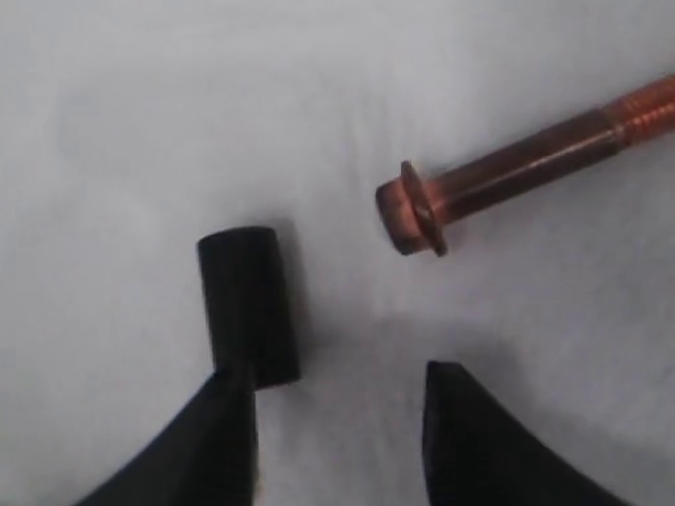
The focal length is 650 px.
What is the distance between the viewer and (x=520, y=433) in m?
0.090

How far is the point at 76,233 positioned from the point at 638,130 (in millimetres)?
139

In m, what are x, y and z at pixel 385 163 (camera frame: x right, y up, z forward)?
(0.011, 0.021, 0.150)

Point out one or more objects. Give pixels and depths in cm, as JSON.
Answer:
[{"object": "short black sleeve", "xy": [250, 302], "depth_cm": 14.3}, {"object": "copper bolt", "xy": [540, 157], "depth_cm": 13.2}]

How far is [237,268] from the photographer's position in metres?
0.145

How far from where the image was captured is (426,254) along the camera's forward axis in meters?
0.145

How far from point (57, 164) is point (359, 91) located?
88 millimetres

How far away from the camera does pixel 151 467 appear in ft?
0.270

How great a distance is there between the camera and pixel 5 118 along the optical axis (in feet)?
0.613

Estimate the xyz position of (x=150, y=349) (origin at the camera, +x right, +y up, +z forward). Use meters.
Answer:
(-0.047, -0.024, 0.164)

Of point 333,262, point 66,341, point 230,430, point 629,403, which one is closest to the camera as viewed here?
point 230,430

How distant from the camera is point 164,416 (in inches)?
6.33

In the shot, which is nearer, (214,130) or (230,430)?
(230,430)

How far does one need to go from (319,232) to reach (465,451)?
2.91 inches

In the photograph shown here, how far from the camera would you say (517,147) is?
136 millimetres

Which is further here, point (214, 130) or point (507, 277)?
point (214, 130)

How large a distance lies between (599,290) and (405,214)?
0.138 feet

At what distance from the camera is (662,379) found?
0.420ft
